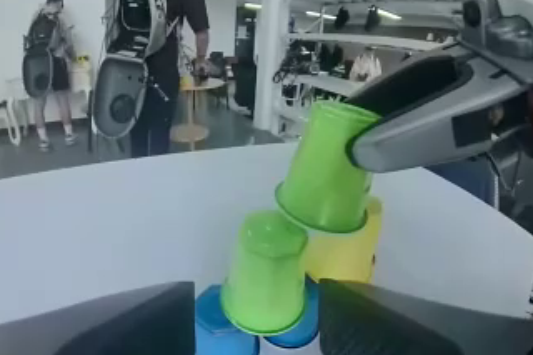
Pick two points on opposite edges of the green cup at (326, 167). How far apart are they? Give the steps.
Physical span ≈ 8.1 cm
Edges: (316, 228), (337, 102)
Span in pixels = √((337 - 316)² + (228 - 102)²) = 128 px
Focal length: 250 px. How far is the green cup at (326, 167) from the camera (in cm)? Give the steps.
Depth = focal length × physical span / span in pixels = 250 × 8.1 / 128 = 15.8 cm
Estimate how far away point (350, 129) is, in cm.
14.6
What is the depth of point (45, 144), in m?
2.289
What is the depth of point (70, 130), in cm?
248.7
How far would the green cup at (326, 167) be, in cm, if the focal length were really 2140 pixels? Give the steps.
Depth = focal length × physical span / span in pixels = 2140 × 8.1 / 128 = 135.4 cm
